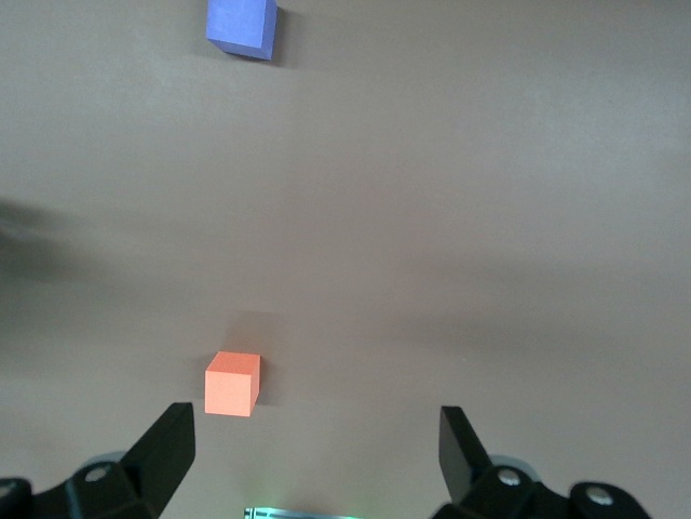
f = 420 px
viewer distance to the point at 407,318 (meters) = 0.584
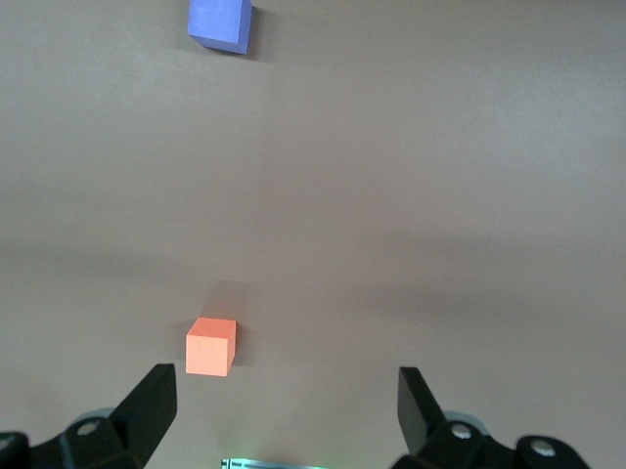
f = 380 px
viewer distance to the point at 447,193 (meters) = 0.548
